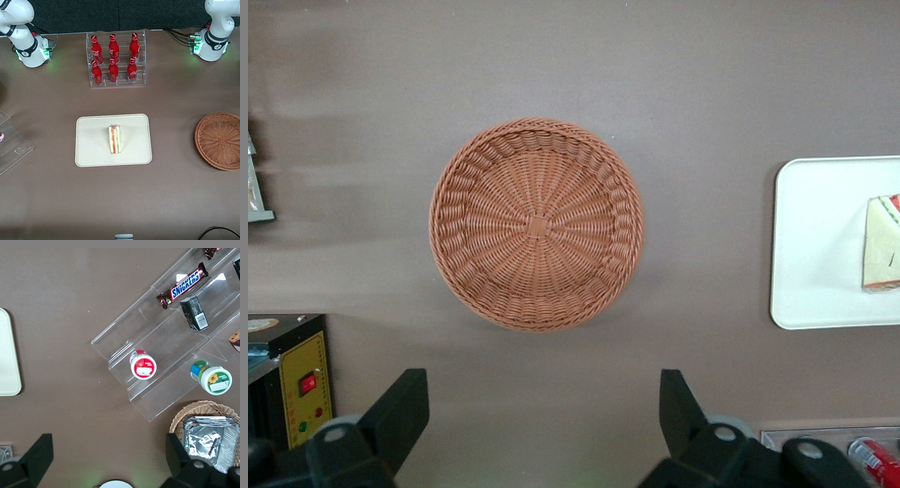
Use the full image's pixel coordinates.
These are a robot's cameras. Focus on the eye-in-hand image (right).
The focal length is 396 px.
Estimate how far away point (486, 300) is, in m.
0.57
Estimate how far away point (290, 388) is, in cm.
52.7
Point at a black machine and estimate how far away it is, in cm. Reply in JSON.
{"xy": [299, 387], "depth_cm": 54.5}
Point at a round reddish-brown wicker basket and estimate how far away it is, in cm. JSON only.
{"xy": [536, 225], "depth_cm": 58.1}
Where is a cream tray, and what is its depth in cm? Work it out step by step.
Pixel: (819, 244)
Edge pixels: (835, 158), (835, 327)
Span in the image = 327 - 158 = 169 px
Actual span ≈ 26.4 cm
Distance from the camera = focal length × actual span / span in the image = 396 × 26.4 / 169 = 61.9 cm
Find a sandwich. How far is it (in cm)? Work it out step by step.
Pixel: (882, 244)
Edge pixels: (880, 196), (880, 291)
Span in the image = 291 - 196 = 95 px
Actual span ≈ 14.7 cm
Distance from the camera = focal length × actual span / span in the image = 396 × 14.7 / 95 = 61.3 cm
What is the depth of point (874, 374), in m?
0.64
